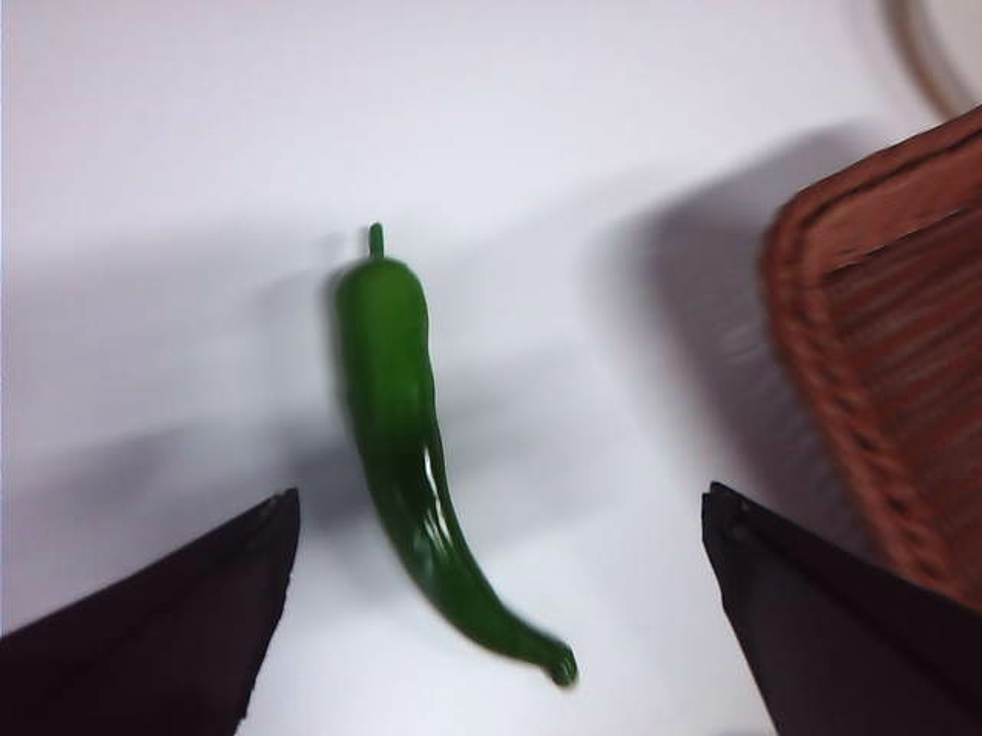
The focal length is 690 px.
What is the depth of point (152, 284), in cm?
24.8
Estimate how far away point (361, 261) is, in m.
0.28
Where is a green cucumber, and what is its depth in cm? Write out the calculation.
Location: (416, 462)
Edge pixels: (345, 268), (505, 657)
Apparent size = √((505 - 345)² + (657 - 268)²) = 421 px
Real size ≈ 14.7 cm
Depth = focal length × real size / apparent size = 690 × 14.7 / 421 = 24.1 cm
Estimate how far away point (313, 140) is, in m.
0.28
